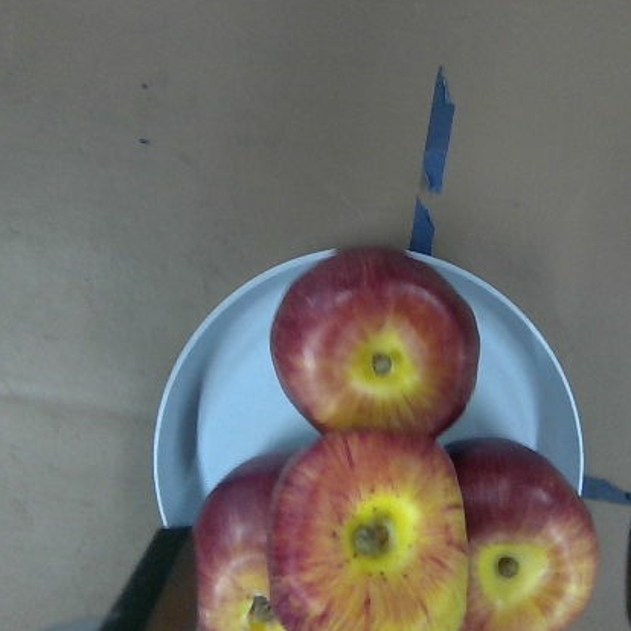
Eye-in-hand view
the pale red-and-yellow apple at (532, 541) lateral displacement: 4.9 centimetres to the right.
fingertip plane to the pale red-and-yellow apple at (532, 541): 8.2 centimetres.
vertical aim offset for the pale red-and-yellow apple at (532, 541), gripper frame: 4.0 centimetres down.
